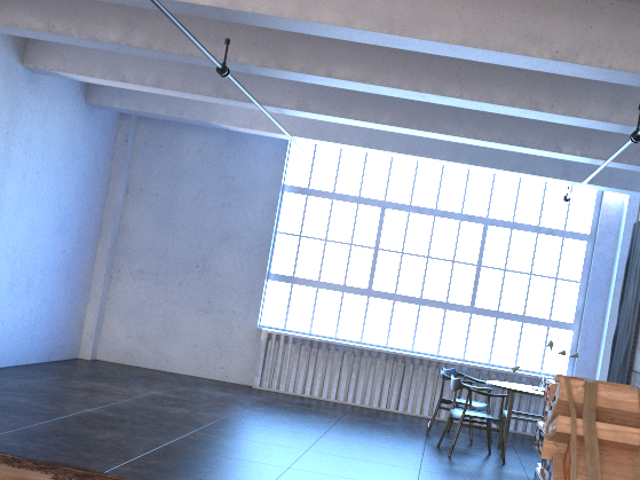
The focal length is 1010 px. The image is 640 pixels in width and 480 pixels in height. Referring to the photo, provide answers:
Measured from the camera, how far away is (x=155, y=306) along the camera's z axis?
597 inches

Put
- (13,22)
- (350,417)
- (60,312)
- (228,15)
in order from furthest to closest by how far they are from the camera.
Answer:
1. (60,312)
2. (350,417)
3. (13,22)
4. (228,15)

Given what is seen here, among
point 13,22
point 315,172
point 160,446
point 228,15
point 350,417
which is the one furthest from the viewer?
point 315,172

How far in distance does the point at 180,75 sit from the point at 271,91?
3.43 feet

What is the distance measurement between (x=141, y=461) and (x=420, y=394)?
22.9 feet

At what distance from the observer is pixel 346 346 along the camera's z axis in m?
14.7

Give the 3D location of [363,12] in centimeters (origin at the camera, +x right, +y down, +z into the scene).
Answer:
(32, -166, 753)

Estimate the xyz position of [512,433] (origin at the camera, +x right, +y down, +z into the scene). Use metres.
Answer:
(2.70, 2.72, 13.98)

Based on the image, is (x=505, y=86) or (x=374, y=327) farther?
(x=374, y=327)

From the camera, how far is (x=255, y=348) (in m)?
14.9

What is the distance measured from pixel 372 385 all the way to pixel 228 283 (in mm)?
2602

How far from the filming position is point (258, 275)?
14987mm

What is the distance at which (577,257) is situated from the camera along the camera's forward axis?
14521 mm

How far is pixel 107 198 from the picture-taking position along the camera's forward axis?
15.1 metres

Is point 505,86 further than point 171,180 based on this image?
No

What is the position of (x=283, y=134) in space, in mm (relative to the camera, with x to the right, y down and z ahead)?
(-468, -1370, 13453)

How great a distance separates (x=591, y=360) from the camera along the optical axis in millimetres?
14280

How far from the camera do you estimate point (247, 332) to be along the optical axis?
14.9m

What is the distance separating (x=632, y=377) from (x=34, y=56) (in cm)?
779

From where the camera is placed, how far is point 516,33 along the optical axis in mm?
7374

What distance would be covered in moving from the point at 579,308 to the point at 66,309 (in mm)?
7230

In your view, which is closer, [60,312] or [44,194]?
[44,194]

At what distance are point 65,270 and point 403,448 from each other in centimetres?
566
